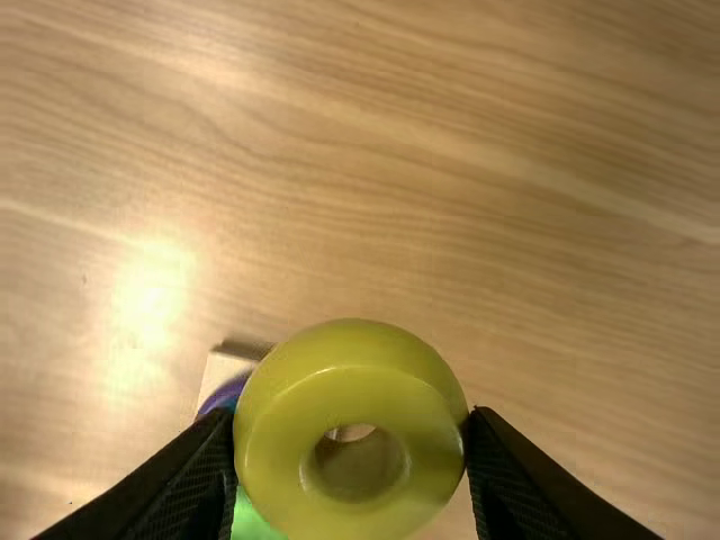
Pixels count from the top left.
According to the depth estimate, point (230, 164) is 10.2 inches from the camera.
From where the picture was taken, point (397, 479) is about 3.4 inches away.
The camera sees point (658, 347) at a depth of 11.2 inches.
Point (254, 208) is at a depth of 10.4 inches.
